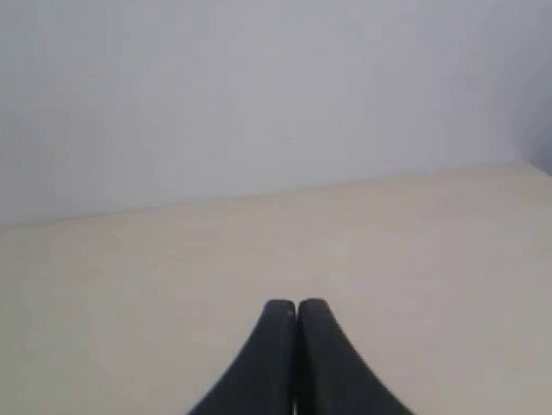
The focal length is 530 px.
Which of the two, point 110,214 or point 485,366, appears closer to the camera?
point 485,366

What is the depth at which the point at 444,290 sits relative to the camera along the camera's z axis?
0.488 m

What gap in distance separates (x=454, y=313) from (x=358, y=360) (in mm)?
400

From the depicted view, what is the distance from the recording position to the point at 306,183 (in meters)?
0.703

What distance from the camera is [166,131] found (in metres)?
0.646

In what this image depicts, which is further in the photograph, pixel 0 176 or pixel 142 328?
pixel 0 176

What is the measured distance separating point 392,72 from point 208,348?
0.390 metres

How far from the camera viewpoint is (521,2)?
601mm

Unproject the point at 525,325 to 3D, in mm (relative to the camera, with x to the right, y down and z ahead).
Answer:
(206, 97, 437)

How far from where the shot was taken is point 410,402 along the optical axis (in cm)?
37.7

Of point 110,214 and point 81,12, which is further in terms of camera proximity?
point 110,214

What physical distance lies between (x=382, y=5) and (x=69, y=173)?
1.388ft

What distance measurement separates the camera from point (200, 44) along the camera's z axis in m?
0.593

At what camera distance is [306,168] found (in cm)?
69.3

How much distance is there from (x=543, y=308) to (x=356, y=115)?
0.316m

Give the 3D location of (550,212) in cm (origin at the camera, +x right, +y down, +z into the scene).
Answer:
(31.6, 0.5, 60.5)

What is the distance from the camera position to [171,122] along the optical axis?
0.640m
